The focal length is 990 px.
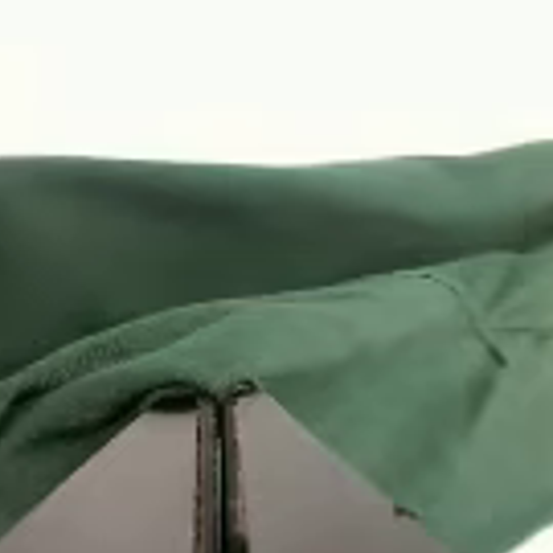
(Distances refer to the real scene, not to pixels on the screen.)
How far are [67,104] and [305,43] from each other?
0.281ft

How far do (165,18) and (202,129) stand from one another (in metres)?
0.032

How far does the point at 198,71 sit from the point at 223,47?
0.038 feet

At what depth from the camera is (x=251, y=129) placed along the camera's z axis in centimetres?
28.9

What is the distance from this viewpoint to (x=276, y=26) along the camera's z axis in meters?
0.291

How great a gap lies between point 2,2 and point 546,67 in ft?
0.758

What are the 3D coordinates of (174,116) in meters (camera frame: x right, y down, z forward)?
(-0.028, -0.044, 0.269)

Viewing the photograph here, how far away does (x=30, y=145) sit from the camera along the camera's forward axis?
24.1 cm

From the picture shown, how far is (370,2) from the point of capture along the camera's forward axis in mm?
317

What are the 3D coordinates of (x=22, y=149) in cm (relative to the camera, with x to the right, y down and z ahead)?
(-6.2, -3.1, 23.9)

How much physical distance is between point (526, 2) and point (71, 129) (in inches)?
8.00

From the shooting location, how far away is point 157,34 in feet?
0.861

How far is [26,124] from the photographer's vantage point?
0.784 feet

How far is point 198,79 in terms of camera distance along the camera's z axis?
0.273 metres

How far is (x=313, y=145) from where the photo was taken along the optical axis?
0.306 m

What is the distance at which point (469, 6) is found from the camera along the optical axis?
1.149 feet

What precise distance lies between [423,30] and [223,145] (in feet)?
0.316

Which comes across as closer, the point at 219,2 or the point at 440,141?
the point at 219,2

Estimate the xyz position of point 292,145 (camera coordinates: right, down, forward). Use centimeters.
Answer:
(0.5, -4.0, 30.0)

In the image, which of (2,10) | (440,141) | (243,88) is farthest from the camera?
(440,141)

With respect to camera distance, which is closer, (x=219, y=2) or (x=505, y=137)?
(x=219, y=2)

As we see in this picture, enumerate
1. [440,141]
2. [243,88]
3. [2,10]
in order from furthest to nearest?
1. [440,141]
2. [243,88]
3. [2,10]
